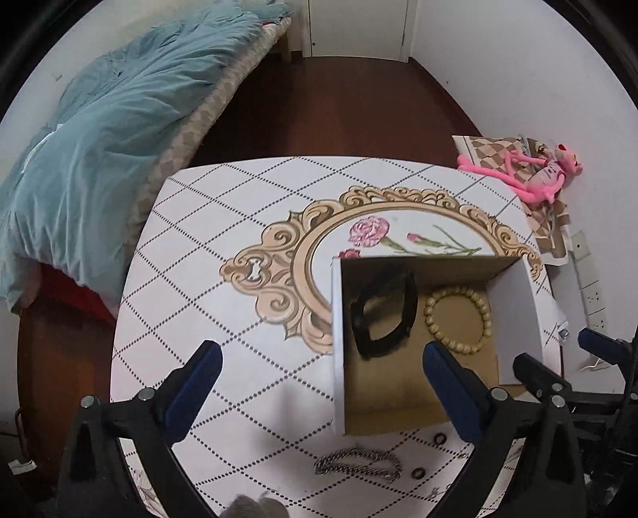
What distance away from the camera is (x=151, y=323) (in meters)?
0.222

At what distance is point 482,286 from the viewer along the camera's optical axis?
0.225m

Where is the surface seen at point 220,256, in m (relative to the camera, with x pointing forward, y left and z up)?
(0.253, 0.111, 0.016)

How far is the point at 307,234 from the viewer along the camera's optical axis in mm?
261

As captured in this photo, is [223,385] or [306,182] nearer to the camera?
[223,385]

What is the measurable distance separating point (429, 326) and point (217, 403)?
21.6 cm

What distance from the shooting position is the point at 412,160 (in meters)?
0.930

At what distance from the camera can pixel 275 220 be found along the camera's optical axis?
270 mm

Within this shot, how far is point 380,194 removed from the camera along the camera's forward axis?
0.928 feet

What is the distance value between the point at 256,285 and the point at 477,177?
1.139 ft

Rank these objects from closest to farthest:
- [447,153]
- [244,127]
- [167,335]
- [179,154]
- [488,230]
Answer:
[167,335] → [488,230] → [179,154] → [447,153] → [244,127]

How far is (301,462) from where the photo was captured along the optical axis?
17.0 cm

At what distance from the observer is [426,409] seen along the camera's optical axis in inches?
6.83

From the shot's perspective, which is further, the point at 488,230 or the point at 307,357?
the point at 488,230

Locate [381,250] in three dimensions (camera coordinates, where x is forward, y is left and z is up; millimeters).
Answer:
(252, -64, 22)

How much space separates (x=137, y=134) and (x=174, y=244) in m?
0.201

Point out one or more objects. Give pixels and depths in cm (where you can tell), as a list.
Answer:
- teal quilt (99, 139)
- black band (382, 314)
- wooden bead bracelet (429, 314)
- silver chain (359, 466)
- cardboard box (337, 339): 14.8 cm

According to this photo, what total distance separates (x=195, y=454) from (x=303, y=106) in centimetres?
142.9
